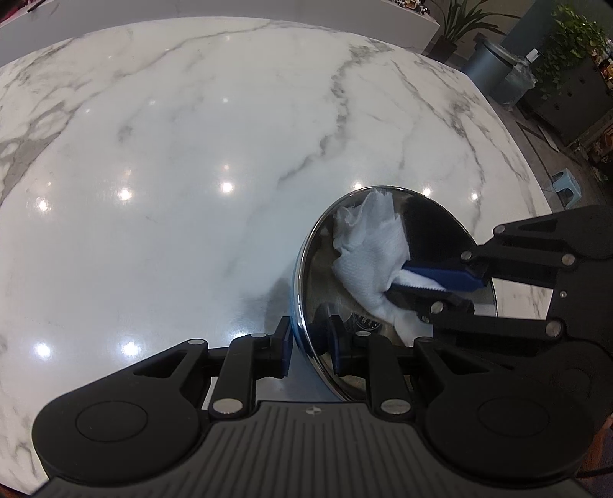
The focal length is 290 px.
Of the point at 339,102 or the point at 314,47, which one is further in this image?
the point at 314,47

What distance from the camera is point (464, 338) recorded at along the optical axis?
111mm

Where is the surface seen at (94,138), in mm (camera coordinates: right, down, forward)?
(-194, -104, 184)

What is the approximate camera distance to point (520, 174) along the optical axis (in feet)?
1.25

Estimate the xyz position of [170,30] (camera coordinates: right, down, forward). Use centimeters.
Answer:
(-19.7, -31.3, 26.9)

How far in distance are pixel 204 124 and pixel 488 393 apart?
26.3 cm

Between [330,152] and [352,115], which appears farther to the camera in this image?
[352,115]

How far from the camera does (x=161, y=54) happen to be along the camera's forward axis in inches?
9.64

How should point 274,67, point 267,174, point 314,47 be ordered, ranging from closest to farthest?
point 267,174, point 274,67, point 314,47

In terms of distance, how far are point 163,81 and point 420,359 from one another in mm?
322

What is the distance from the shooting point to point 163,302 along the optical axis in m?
0.16

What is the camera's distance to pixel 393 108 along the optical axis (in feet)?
1.03

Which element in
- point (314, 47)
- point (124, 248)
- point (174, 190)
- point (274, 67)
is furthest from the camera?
point (314, 47)

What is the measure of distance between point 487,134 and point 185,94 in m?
0.45

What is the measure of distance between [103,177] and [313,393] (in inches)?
8.79

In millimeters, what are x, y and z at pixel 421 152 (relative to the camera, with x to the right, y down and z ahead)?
(125, -117, 295)

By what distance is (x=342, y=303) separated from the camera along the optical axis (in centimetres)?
16.8

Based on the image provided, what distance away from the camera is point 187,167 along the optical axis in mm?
201

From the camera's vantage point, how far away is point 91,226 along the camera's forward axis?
0.16m

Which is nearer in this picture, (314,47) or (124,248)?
(124,248)

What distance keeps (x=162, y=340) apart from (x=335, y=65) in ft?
1.21

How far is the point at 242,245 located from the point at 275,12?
132.5 centimetres

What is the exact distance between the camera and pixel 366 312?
0.569 feet
